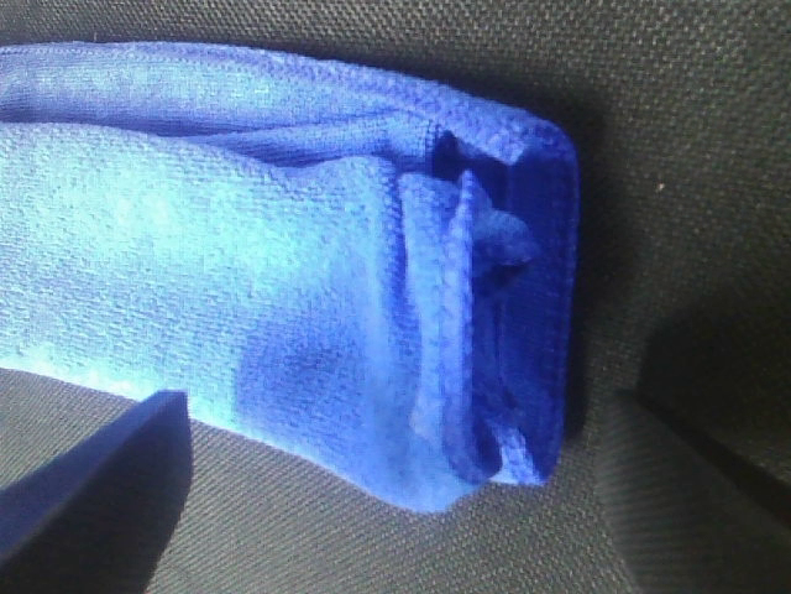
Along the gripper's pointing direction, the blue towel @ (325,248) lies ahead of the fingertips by 2.1 centimetres.
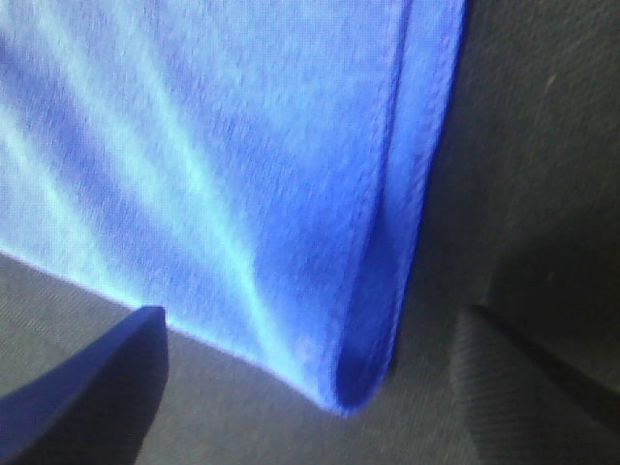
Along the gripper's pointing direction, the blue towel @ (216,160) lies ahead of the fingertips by 5.7 centimetres.
